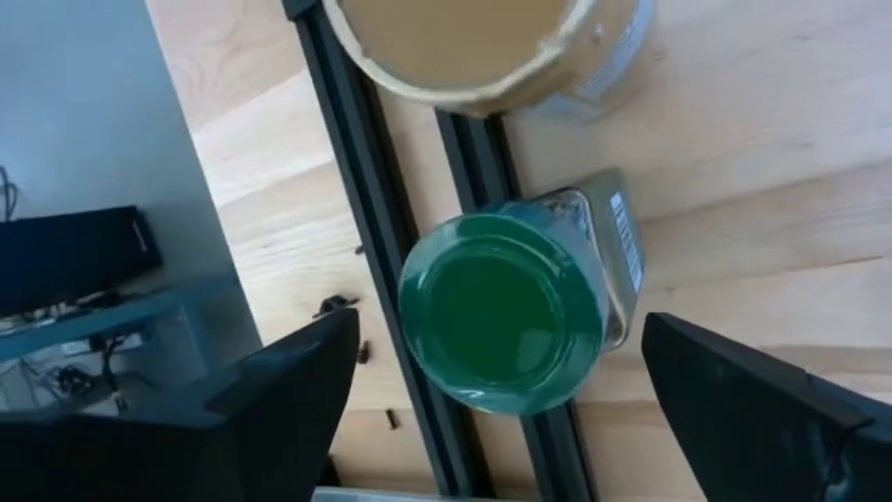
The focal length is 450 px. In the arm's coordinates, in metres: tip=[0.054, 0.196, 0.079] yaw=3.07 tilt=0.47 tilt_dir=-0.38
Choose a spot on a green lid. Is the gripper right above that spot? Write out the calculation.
Green lid: pixel (505, 310)
Where the gripper would land: (491, 335)
Gap right in the image ≈ 0.006 m
Gap up in the image ≈ 0.010 m
Image right, in the arm's axes = (cos(yaw), sin(yaw)) = (cos(3.07), sin(3.07)) = (-0.997, 0.072)
Image up, in the arm's axes = (-sin(yaw), cos(yaw)) = (-0.072, -0.997)
Move = gap right · image right + gap up · image up = 0.006 · (-0.997, 0.072) + 0.010 · (-0.072, -0.997) = (-0.007, -0.010) m
New position = tip + move = (0.054, 0.196) + (-0.007, -0.010) = (0.047, 0.186) m
Distance to move = √((-0.007)² + (-0.010)²) = 0.012 m
Lined up (within 0.02 m)? 0.012 < 0.02, so yes
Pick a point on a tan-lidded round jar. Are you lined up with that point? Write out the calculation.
Tan-lidded round jar: pixel (474, 50)
Where the gripper would land: (491, 335)
Gap right in the image ≈ 0.002 m
Gap up in the image ≈ 0.062 m
Image right, in the arm's axes = (cos(yaw), sin(yaw)) = (cos(3.07), sin(3.07)) = (-0.997, 0.072)
Image up, in the arm's axes = (-sin(yaw), cos(yaw)) = (-0.072, -0.997)
Move = gap right · image right + gap up · image up = 0.002 · (-0.997, 0.072) + 0.062 · (-0.072, -0.997) = (-0.006, -0.062) m
New position = tip + move = (0.054, 0.196) + (-0.006, -0.062) = (0.048, 0.134) m
Distance to move = √((-0.006)² + (-0.062)²) = 0.062 m
Lined up (within 0.02 m)? 0.062 ≥ 0.02, so no
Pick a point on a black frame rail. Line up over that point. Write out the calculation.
Black frame rail: pixel (372, 209)
Where the gripper would land: (491, 335)
Gap right in the image ≈ -0.094 m
Gap up in the image ≈ 0.018 m
Image right, in the arm's axes = (cos(yaw), sin(yaw)) = (cos(3.07), sin(3.07)) = (-0.997, 0.072)
Image up, in the arm's axes = (-sin(yaw), cos(yaw)) = (-0.072, -0.997)
Move = gap right · image right + gap up · image up = -0.094 · (-0.997, 0.072) + 0.018 · (-0.072, -0.997) = (0.092, -0.025) m
New position = tip + move = (0.054, 0.196) + (0.092, -0.025) = (0.146, 0.171) m
Distance to move = √(0.092² + (-0.025)²) = 0.095 m
Lined up to begin with (within 0.02 m)? 0.095 ≥ 0.02, so no
